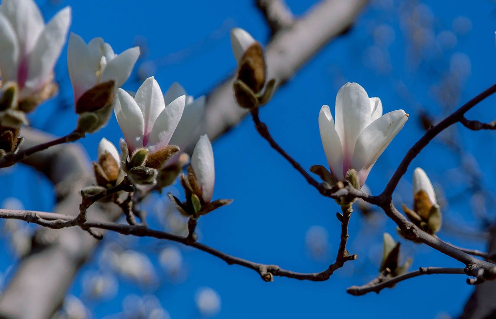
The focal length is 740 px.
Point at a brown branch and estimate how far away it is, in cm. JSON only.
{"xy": [392, 281], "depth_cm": 62.2}
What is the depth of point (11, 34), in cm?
49.3
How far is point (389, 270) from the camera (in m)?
0.700
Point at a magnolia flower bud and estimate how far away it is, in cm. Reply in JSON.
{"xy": [357, 131], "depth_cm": 58.4}
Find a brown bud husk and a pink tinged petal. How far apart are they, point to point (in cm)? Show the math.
Brown bud husk: pixel (96, 98), depth ≈ 53.8 cm
Pink tinged petal: pixel (47, 51), depth ≈ 50.8 cm
Offset in the image plane ≈ 4.0 cm
Depth offset = 53.8 - 50.8 = 3.0 cm
Straight-line distance = √(offset in the image plane² + depth offset²) = √(4.0² + 3.0²) = 5.0 cm
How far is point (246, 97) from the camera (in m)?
0.540
